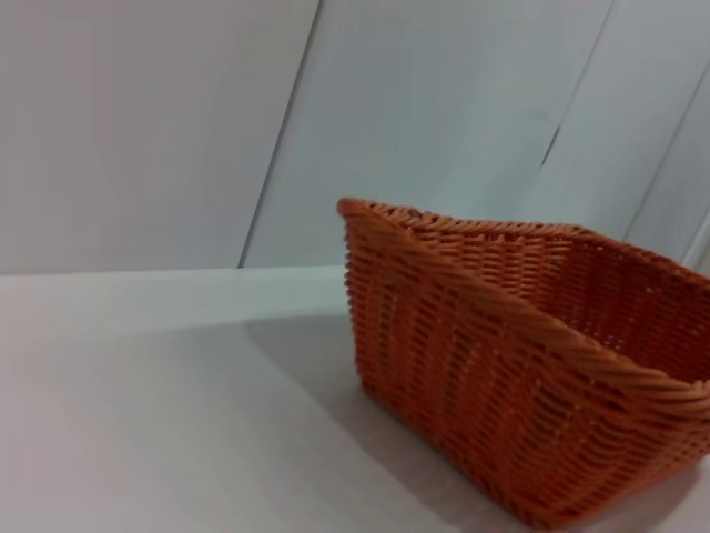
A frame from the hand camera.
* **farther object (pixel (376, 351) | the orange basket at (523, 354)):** Pixel (376, 351)
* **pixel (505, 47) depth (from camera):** 556 mm
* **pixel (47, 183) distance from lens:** 350 mm
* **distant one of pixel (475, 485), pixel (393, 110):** Pixel (393, 110)
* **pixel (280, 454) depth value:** 289 mm
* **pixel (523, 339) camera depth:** 264 mm
